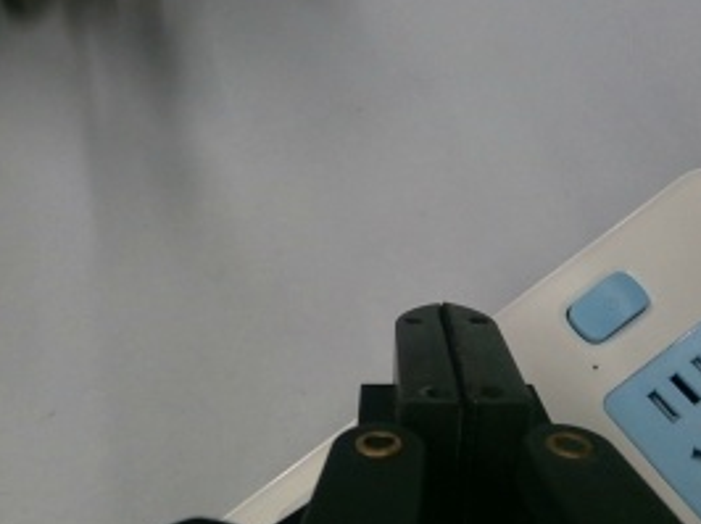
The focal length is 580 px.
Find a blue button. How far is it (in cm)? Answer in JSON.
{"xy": [610, 306], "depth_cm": 13.6}
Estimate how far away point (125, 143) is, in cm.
22.9
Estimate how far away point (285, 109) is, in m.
0.218
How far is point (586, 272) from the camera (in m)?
0.142
